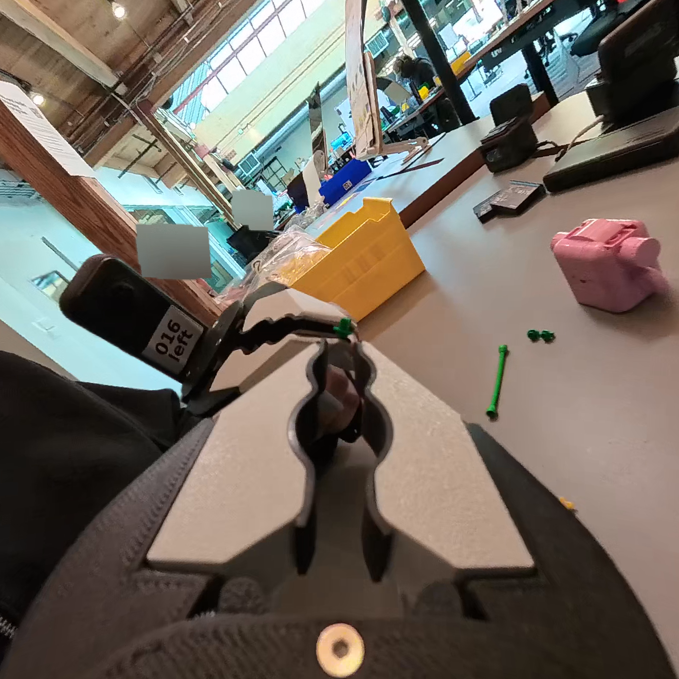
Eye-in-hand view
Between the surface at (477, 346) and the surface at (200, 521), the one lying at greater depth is the surface at (477, 346).
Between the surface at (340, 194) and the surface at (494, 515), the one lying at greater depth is the surface at (340, 194).
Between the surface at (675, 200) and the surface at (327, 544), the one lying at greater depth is the surface at (675, 200).
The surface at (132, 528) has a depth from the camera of 0.07 m.
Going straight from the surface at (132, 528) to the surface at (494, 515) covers 0.06 m.
